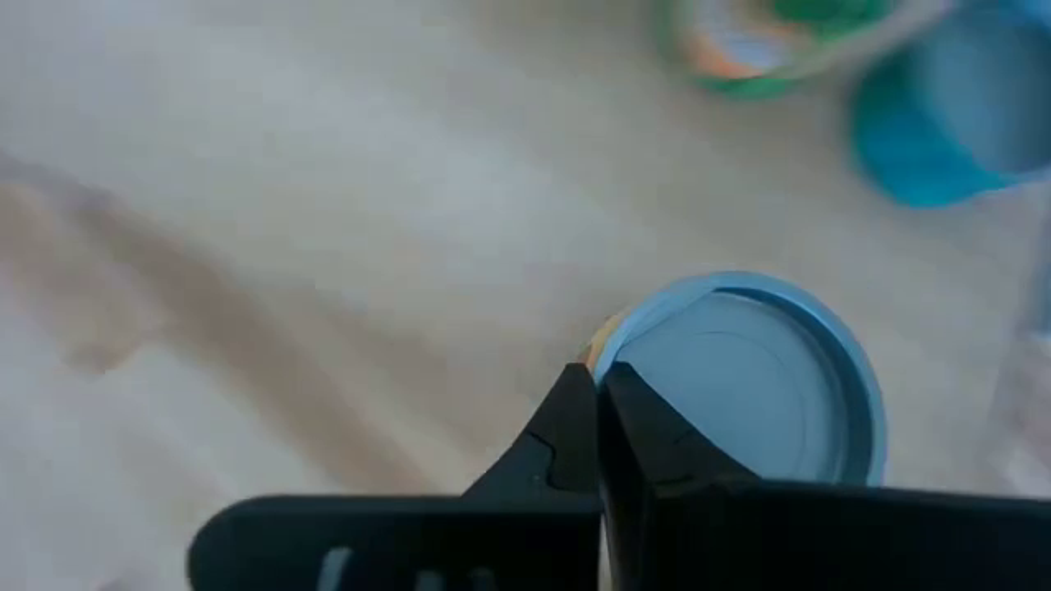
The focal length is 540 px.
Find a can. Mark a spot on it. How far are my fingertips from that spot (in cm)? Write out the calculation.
Where the fingertips would meet: pixel (583, 389), depth ≈ 10.9 cm
Can: pixel (743, 381), depth ≈ 11.8 cm
Forward = object depth − fingertip depth = 11.8 − 10.9 = 0.9 cm
Right of the fingertips ≈ 3.6 cm
Down from the fingertips ≈ 0.0 cm
Straight-line distance = √(forward² + right² + down²) = √(0.9² + 3.6² + 0.0²) = 3.7 cm
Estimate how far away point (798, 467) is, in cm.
11.9
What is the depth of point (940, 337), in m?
0.203
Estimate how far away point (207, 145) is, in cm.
29.9
